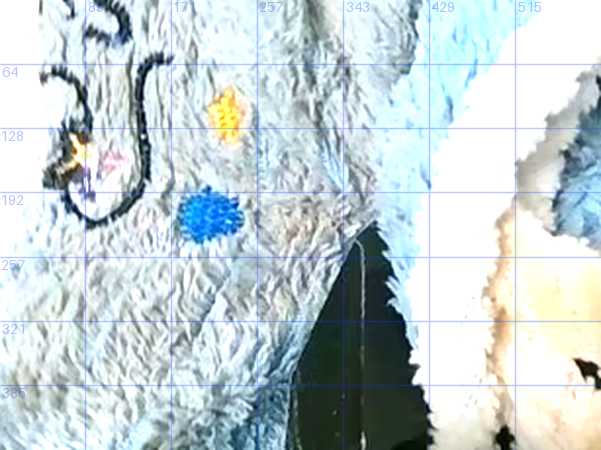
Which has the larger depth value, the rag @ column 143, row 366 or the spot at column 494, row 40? The rag @ column 143, row 366, it's more distant.
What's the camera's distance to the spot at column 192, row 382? It's roughly 13.0 centimeters from the lens.
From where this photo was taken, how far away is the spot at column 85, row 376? Depth: 13.8 centimeters.
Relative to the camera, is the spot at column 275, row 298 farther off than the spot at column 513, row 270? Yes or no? Yes
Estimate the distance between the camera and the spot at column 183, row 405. Around 12.9 centimeters.
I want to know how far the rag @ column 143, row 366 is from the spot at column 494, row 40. The distance is about 8.0 centimeters.
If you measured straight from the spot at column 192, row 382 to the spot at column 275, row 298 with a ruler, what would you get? That's roughly 1.9 centimeters.
